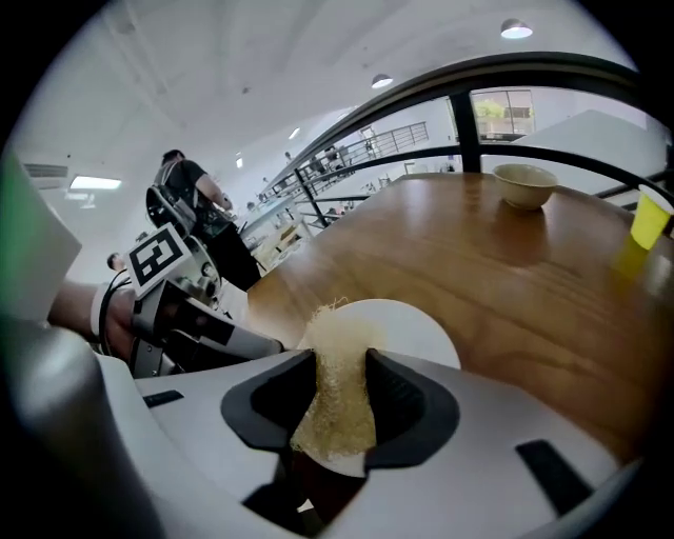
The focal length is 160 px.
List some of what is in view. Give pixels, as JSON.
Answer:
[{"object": "yellow cup", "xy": [650, 221]}]

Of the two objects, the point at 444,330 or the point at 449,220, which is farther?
the point at 449,220

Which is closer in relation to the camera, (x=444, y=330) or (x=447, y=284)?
(x=444, y=330)

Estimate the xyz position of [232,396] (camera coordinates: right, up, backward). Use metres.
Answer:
(-0.041, -0.048, -0.044)

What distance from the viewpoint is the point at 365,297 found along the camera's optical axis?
0.620 feet

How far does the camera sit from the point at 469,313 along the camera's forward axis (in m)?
0.120

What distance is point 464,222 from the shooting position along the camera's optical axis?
0.646ft

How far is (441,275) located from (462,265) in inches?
1.13

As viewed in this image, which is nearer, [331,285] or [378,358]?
[378,358]

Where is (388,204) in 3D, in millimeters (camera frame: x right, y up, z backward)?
(114, 154, -345)

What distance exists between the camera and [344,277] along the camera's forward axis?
0.762 feet

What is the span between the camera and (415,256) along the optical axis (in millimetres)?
199

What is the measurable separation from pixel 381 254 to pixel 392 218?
0.106 meters

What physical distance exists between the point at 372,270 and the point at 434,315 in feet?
0.338

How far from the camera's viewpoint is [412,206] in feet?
0.964

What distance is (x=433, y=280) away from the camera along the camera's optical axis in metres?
0.162

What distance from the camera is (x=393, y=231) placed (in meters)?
0.261

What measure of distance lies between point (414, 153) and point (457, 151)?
0.527 feet
